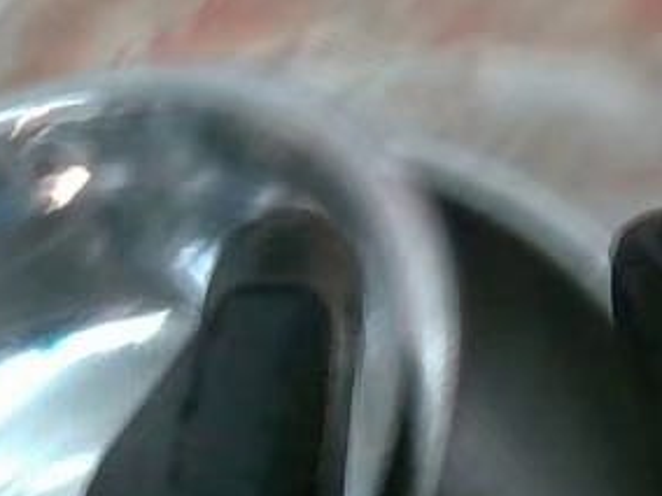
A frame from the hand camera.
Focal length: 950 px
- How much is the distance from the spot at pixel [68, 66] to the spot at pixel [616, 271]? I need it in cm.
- Roughly 22.6 cm in a straight line.
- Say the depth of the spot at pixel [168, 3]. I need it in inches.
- It's about 11.7 in away.
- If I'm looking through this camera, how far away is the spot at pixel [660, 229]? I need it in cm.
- Approximately 9.0 cm.
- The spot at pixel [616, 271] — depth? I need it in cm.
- 9.5 cm.
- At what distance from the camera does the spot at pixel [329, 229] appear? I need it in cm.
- The depth is 9.4 cm.
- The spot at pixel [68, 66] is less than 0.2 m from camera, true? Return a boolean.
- false
